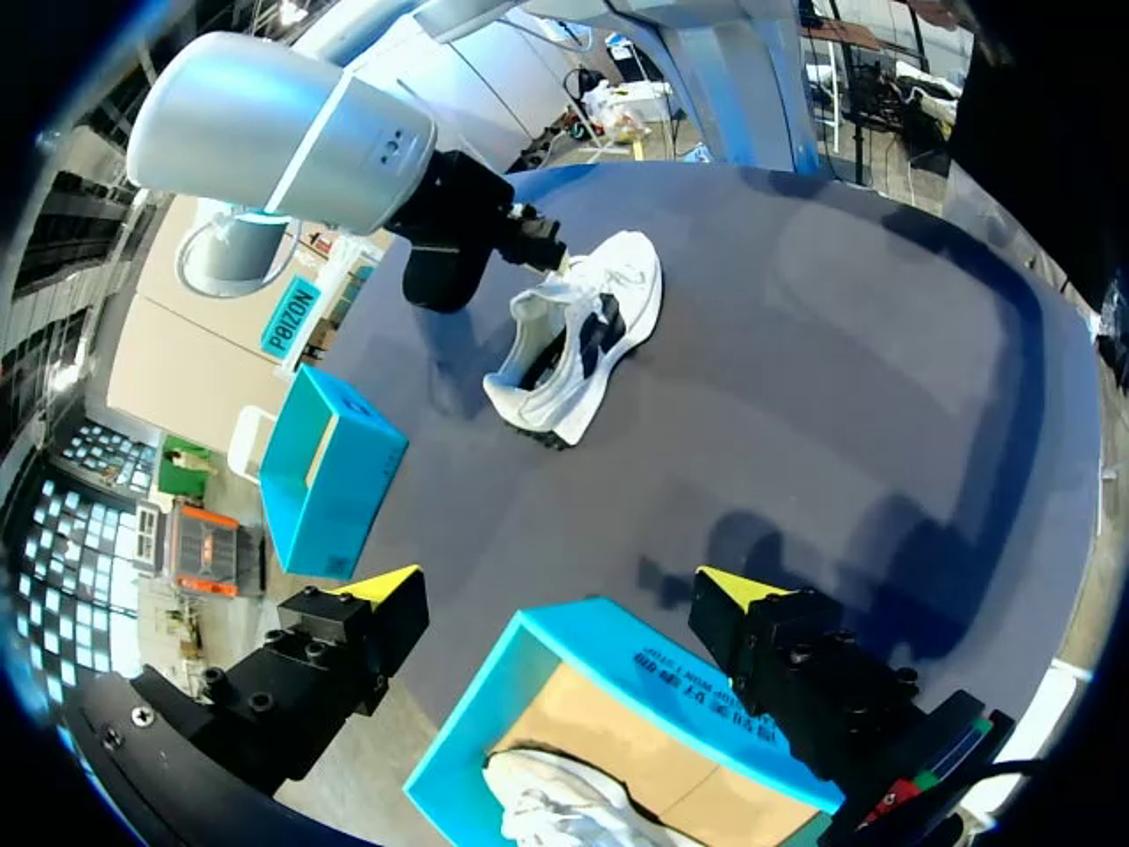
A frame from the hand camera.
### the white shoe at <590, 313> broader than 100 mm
Yes.

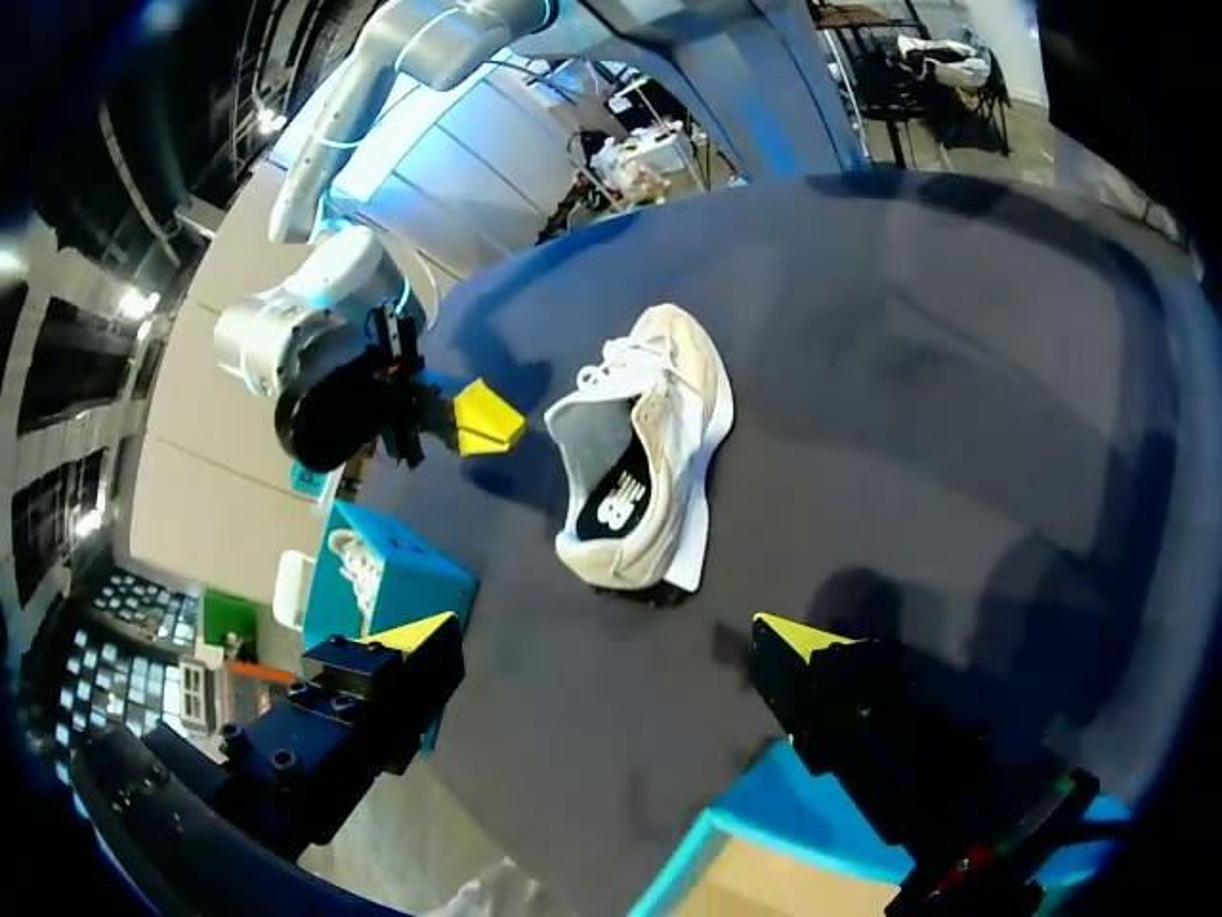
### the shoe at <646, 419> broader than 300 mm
No.

